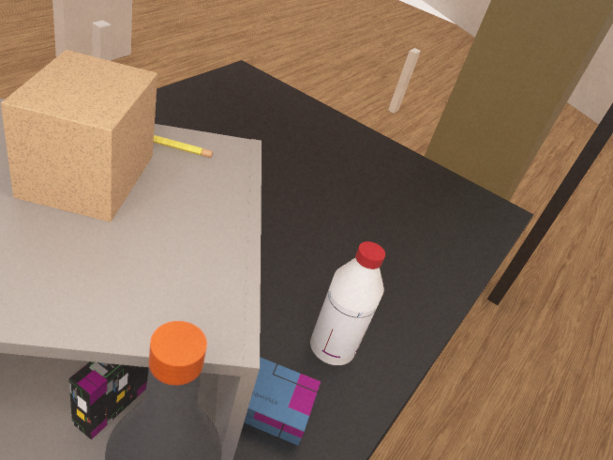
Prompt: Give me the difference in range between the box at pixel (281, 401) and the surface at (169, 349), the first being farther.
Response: The depth of the box at pixel (281, 401) minus the depth of the surface at (169, 349) comes out to 307 mm.

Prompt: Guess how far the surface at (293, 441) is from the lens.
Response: The surface at (293, 441) has a depth from the camera of 593 mm.

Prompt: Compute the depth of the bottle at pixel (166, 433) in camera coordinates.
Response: Looking through the camera, the bottle at pixel (166, 433) is about 323 mm away.

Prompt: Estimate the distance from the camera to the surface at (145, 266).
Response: The surface at (145, 266) has a depth from the camera of 442 mm.

